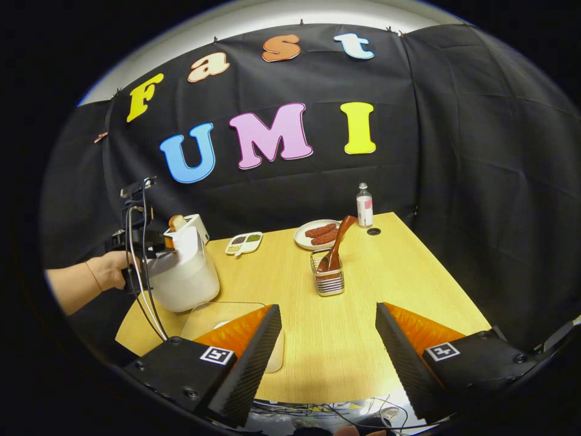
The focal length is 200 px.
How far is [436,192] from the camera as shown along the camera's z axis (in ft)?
2.51

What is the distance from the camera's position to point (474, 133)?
442 mm

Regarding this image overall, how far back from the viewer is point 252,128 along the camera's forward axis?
0.81 m

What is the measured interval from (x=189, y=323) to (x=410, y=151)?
124.5 cm

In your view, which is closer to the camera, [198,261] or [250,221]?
[198,261]

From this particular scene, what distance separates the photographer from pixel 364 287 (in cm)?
44.7

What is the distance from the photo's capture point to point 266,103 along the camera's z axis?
29.96 inches

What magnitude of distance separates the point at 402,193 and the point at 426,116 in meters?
0.51

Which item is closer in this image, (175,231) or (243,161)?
(175,231)

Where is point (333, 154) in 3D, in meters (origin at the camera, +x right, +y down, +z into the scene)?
(0.190, -0.342, 0.853)

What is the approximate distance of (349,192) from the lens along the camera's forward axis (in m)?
0.92

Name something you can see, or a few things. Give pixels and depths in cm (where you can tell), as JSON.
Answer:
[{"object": "wire holder", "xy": [328, 281]}, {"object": "clear container", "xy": [228, 318]}, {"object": "cooker", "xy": [183, 275], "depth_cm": 46.0}, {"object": "spoon", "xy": [337, 242], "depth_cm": 48.4}, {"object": "tabletop", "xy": [325, 338], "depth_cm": 33.3}]

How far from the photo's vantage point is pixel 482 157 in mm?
444

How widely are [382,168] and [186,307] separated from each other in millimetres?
1061

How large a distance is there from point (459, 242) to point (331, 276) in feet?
2.34

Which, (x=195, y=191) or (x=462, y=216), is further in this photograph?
(x=195, y=191)

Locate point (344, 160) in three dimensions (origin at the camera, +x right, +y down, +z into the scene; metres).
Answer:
(0.248, -0.314, 0.862)

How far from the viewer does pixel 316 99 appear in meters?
0.75
